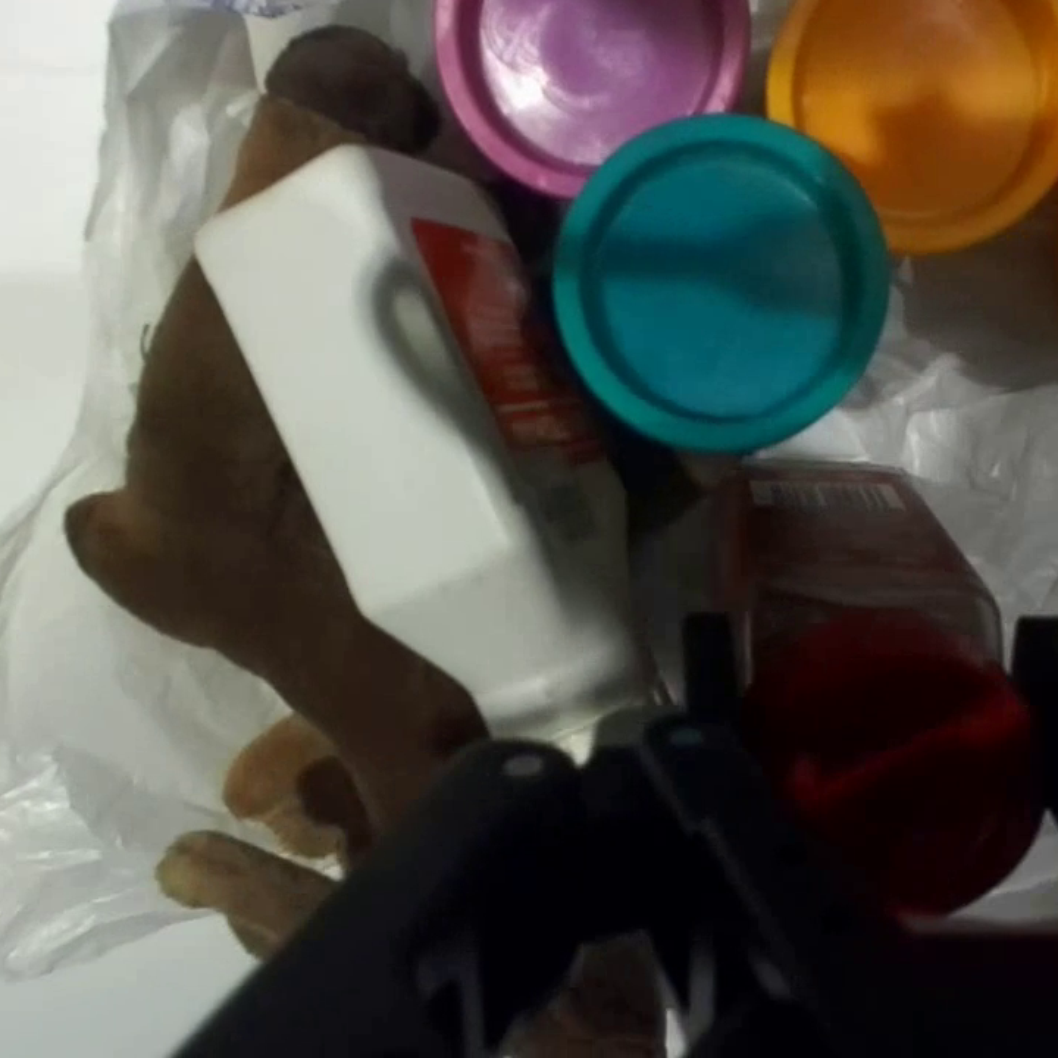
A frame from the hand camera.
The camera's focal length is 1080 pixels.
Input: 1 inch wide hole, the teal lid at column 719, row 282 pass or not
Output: No.
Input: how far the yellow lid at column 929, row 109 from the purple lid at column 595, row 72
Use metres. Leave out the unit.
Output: 0.054
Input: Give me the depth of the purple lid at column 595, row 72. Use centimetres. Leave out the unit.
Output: 17.6
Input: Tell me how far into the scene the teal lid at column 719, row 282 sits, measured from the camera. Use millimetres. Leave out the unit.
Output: 160
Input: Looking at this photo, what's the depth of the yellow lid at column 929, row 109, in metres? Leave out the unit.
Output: 0.173
